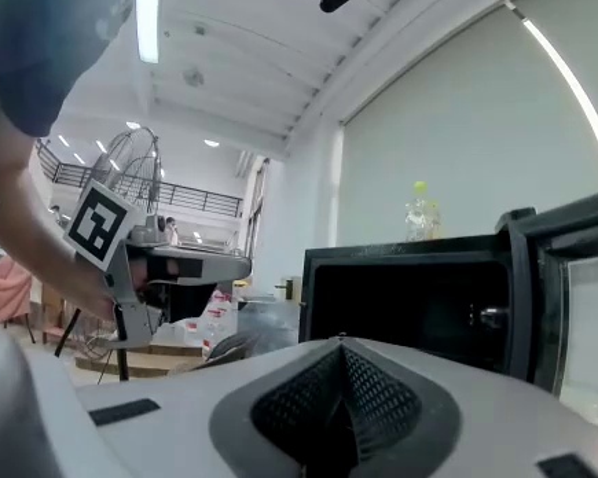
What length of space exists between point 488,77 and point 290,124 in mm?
2565

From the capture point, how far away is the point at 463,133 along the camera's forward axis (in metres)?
0.801

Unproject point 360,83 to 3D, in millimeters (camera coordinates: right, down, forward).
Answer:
(514, -1467, 1601)

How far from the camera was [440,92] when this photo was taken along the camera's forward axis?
94.5cm

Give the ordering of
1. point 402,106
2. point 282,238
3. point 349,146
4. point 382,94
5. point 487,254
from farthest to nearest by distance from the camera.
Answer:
point 282,238 → point 349,146 → point 382,94 → point 402,106 → point 487,254

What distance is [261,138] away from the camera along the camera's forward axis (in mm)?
3033

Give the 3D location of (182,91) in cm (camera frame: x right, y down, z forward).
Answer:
(-160.5, -189.3, 229.1)

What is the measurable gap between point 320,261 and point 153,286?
11.13 inches

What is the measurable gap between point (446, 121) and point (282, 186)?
2.439m

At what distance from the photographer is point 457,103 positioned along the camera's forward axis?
32.98 inches

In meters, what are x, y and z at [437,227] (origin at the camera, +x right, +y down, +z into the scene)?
(0.326, -0.029, 0.417)

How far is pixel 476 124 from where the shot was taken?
73.2 cm

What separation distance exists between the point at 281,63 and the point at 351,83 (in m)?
0.789

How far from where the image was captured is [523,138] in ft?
1.685

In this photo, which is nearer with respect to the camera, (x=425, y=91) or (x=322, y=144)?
(x=425, y=91)

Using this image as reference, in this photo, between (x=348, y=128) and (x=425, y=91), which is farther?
(x=348, y=128)

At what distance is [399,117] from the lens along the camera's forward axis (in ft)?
4.215

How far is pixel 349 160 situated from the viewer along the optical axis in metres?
1.860

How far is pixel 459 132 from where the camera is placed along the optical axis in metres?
0.824

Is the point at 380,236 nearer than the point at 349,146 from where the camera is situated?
Yes

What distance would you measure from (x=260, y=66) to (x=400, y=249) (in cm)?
253.5

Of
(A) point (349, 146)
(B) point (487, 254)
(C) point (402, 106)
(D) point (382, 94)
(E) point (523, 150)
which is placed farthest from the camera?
(A) point (349, 146)

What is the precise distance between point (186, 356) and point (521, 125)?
3.137 meters
